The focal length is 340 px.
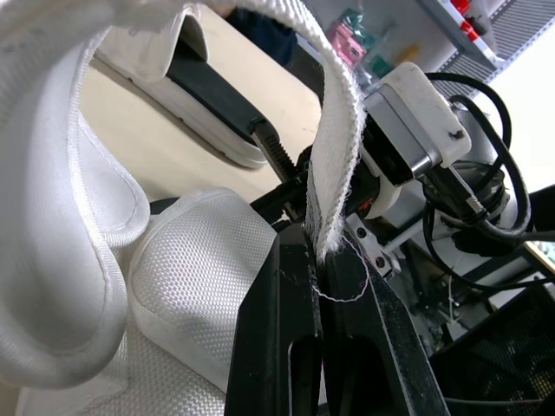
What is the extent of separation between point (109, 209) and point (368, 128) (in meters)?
0.113

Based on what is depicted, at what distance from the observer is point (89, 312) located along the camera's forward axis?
0.262ft

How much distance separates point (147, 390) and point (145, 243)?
47 mm

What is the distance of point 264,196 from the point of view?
0.185 metres

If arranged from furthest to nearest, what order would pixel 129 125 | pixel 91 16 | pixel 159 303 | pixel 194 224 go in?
pixel 129 125
pixel 194 224
pixel 159 303
pixel 91 16

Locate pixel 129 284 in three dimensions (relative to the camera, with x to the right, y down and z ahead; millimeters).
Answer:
(-49, 25, 110)

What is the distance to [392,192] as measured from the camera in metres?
0.187

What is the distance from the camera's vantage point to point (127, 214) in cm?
12.0

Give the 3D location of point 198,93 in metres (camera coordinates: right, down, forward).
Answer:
(-0.070, -0.097, 0.289)

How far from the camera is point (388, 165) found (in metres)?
0.165

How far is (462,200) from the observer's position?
0.152 metres

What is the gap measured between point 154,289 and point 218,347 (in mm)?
27

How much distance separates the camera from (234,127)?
29.8 centimetres

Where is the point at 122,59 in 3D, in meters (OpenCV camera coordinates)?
(-0.124, -0.116, 0.265)

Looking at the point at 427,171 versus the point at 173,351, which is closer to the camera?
the point at 173,351

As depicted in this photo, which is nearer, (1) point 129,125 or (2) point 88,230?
(2) point 88,230

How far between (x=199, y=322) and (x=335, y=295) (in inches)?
2.39

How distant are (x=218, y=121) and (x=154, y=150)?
0.219 feet

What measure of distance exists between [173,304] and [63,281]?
0.125 feet

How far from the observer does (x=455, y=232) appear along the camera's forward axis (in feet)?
1.074

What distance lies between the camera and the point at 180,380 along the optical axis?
0.099m

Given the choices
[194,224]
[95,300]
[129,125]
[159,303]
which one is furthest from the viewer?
[129,125]

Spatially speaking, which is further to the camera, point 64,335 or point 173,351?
point 173,351
